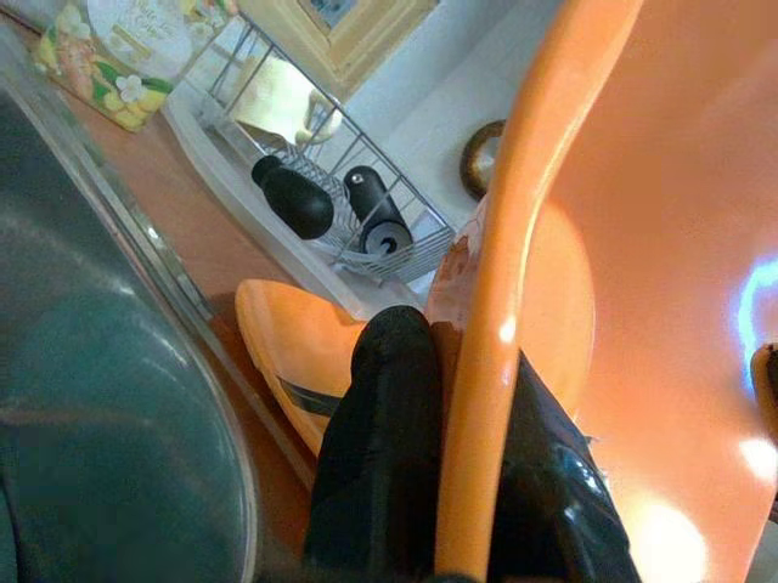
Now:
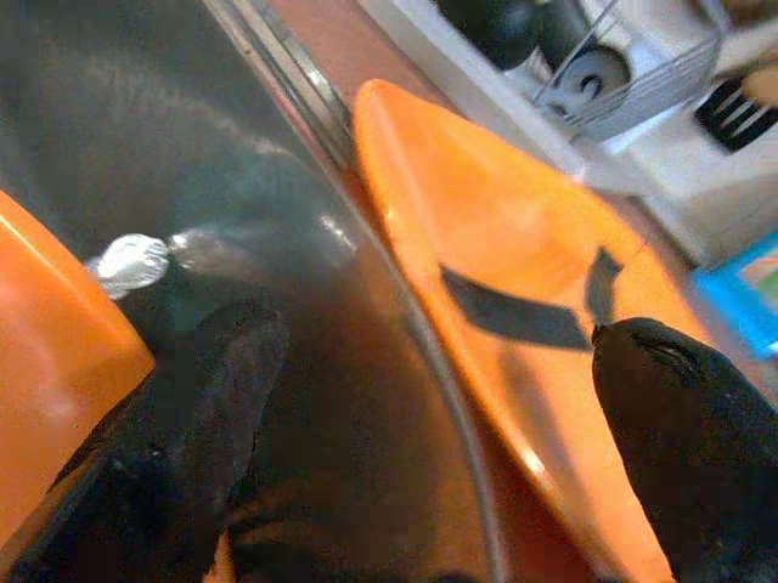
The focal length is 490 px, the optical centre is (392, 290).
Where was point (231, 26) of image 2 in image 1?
[101, 209]
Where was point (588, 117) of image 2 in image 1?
[390, 266]
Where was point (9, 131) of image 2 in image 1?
out of view
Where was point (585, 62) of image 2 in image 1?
[380, 230]
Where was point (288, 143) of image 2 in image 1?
[137, 289]
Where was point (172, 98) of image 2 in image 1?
[46, 252]
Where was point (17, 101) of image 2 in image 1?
out of view
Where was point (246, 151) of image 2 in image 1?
[105, 293]
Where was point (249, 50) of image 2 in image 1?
[113, 226]
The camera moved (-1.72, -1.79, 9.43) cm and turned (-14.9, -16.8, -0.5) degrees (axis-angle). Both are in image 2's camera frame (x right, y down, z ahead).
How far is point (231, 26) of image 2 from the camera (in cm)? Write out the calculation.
Same point in image 1: (101, 209)
Lens distortion: small
Corrected for the turn = (101, 209) rotated by (14.9, 16.8, 0.5) degrees = (258, 85)
Parallax in y = 85 − 26 = 59 px
Pixels from centre = 85 − 290 = -205 px
Depth = (focal length × move down − pixels from centre × move ahead) / parallax = (490 × (-1.79) − (-205) × 9.43) / 59 = (-877.1 − (-1933.15)) / 59 = 1056.05 / 59 = 17.9 cm
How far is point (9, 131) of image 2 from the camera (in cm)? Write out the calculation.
Same point in image 1: out of view, so can't triangulate
Depth by eye ≈ 22.9 cm
